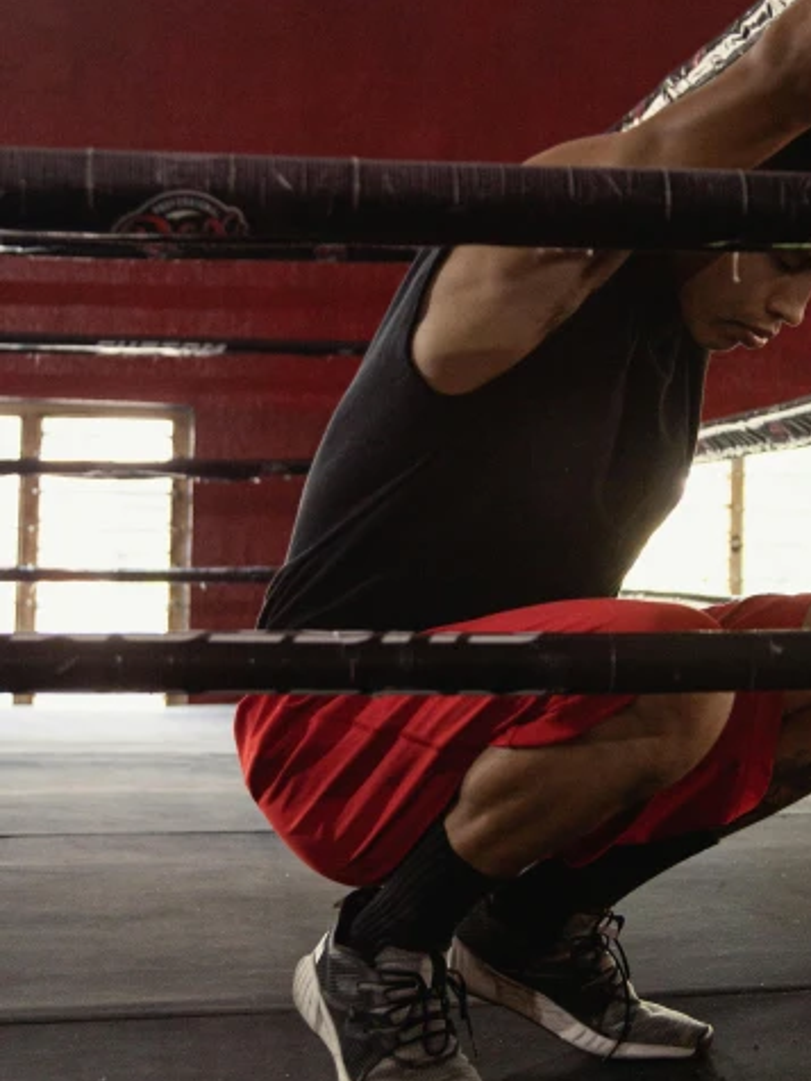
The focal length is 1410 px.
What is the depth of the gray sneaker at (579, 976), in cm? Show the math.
Edges: (469, 917), (711, 1041)
Real size parallel to the image plane ≈ 22.4 cm
Size in the image = √((711 - 469)² + (1041 - 917)²) = 272 px
Depth = focal length · real size / size in the image = 1410 · 22.4 / 272 = 116.1 cm
